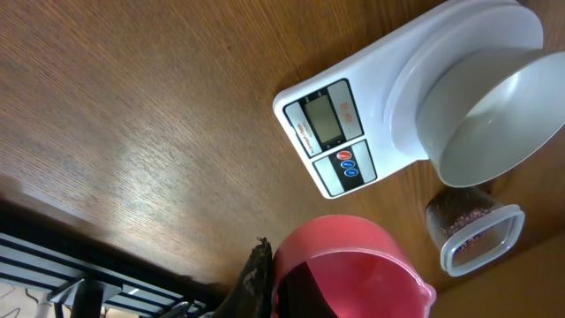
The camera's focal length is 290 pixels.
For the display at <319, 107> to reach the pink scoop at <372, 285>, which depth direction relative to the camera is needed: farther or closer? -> closer
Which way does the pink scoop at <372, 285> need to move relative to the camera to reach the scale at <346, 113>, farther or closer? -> farther
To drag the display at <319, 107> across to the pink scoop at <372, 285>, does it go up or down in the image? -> down
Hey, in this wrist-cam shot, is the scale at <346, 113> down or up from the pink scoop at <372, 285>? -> up
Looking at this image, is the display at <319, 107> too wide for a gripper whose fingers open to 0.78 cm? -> Yes
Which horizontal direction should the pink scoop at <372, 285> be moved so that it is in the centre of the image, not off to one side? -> left
